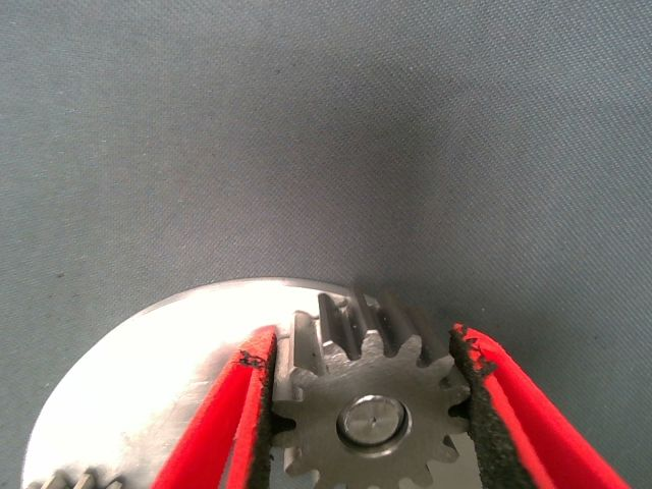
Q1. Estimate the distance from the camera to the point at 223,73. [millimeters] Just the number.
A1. 95

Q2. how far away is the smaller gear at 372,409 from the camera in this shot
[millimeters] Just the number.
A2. 79

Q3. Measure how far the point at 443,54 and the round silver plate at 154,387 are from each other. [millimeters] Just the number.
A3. 117

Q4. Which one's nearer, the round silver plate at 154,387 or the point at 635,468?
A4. round silver plate at 154,387

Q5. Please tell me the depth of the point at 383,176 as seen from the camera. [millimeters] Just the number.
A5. 105

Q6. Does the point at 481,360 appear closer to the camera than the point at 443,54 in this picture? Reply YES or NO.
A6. YES

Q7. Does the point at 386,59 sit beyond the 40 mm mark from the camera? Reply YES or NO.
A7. YES

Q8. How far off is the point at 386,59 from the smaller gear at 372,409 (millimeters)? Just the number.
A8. 82

